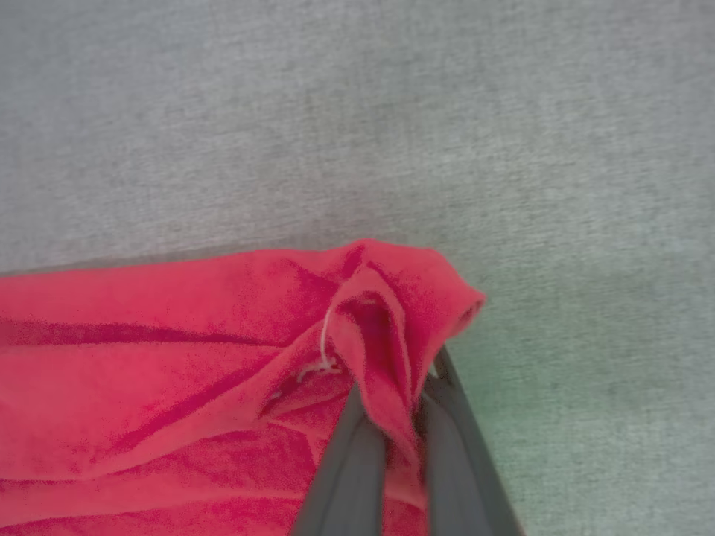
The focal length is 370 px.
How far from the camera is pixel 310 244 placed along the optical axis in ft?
0.461

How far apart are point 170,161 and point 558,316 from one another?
0.157 m

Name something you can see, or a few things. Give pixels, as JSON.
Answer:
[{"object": "loose white thread", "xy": [323, 350]}]

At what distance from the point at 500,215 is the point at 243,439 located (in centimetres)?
11.3

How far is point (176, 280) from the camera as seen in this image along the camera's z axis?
0.133 m

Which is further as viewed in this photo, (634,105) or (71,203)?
(71,203)

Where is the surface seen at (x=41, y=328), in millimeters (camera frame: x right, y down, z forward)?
(-113, 22, 143)

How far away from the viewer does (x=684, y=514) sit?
4.49 inches

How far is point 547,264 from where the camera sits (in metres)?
0.124

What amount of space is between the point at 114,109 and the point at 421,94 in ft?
0.408

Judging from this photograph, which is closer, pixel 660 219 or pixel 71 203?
pixel 660 219

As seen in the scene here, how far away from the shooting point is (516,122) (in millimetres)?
127

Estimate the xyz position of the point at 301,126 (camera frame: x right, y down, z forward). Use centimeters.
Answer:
(-2.1, -5.3, 14.2)

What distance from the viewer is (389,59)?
13.7cm

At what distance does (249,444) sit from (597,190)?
14.3 cm

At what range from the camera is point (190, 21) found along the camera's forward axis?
15.4 centimetres

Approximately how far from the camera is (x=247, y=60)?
5.81 inches
